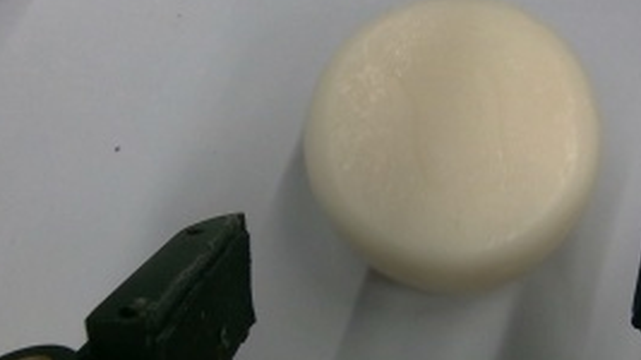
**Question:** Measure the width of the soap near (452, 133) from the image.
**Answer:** ~6.2 centimeters

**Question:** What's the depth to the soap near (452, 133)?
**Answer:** ~10.9 centimeters

